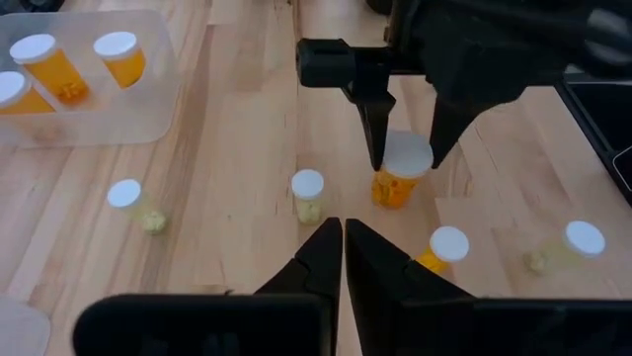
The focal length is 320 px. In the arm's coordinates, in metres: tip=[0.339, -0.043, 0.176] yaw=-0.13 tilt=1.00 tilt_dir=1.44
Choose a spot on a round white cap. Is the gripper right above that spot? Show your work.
Round white cap: pixel (308, 182)
Spot straight below the gripper: (335, 342)
Gap right in the picture ≈ -0.020 m
Gap up in the picture ≈ 0.106 m
Picture right, in the arm's axes = (cos(yaw), sin(yaw)) = (cos(-0.13), sin(-0.13)) = (0.992, -0.130)
Picture up, in the arm's axes = (-sin(yaw), cos(yaw)) = (0.130, 0.992)
Move = gap right × picture right + gap up × picture up = -0.020 × (0.992, -0.130) + 0.106 × (0.130, 0.992) = (-0.006, 0.108) m
New position = tip + move = (0.339, -0.043) + (-0.006, 0.108) = (0.333, 0.065) m
Length of the move = √((-0.006)² + 0.108²) = 0.108 m
Lined up (within 0.02 m)? 0.108 ≥ 0.02, so no
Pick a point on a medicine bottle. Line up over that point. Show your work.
Medicine bottle: pixel (38, 54)
Spot straight below the gripper: (335, 342)
Gap right in the picture ≈ -0.311 m
Gap up in the picture ≈ 0.262 m
Picture right, in the arm's axes = (cos(yaw), sin(yaw)) = (cos(-0.13), sin(-0.13)) = (0.992, -0.130)
Picture up, in the arm's axes = (-sin(yaw), cos(yaw)) = (0.130, 0.992)
Move = gap right × picture right + gap up × picture up = -0.311 × (0.992, -0.130) + 0.262 × (0.130, 0.992) = (-0.274, 0.300) m
New position = tip + move = (0.339, -0.043) + (-0.274, 0.300) = (0.065, 0.257) m
Length of the move = √((-0.274)² + 0.300²) = 0.406 m
Already lined up (within 0.02 m)? 0.406 ≥ 0.02, so no
